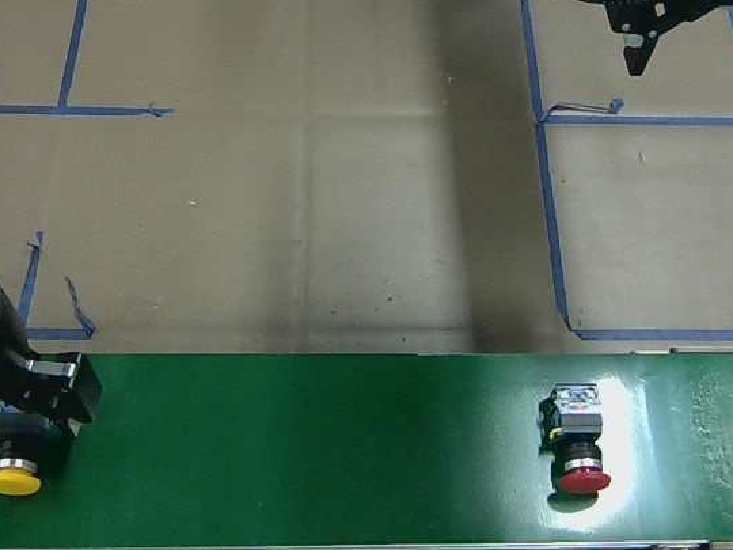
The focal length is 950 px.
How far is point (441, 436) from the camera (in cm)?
74.6
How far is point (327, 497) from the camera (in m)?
0.719
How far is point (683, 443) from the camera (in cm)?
75.0
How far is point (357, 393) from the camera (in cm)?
76.1
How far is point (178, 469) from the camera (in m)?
0.723
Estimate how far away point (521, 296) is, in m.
0.883
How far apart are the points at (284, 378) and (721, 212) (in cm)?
47.2
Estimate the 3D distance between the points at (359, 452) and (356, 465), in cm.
0.9
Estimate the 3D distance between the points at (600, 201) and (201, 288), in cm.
39.8
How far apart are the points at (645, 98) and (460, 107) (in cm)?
19.8
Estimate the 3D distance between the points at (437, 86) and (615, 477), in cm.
44.5
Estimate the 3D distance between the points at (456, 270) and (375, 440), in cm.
20.8
